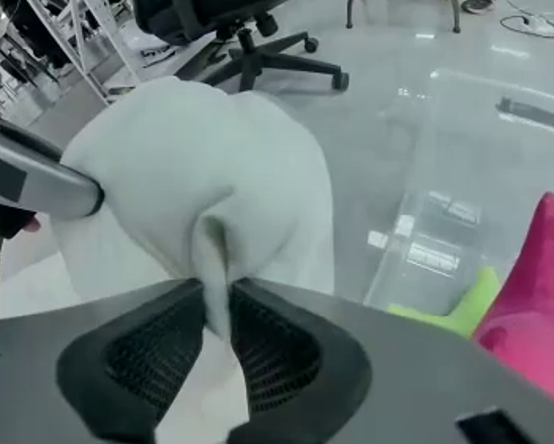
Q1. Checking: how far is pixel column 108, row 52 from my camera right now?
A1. About 96.4 centimetres

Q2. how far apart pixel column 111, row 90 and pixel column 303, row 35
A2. About 115.2 centimetres

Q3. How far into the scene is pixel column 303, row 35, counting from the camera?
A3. About 87.5 centimetres

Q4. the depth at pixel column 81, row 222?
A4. About 12.2 centimetres

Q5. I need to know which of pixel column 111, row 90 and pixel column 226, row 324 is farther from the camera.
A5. Pixel column 111, row 90

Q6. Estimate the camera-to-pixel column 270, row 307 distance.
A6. About 8.7 centimetres

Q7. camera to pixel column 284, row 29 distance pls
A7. About 112.5 centimetres

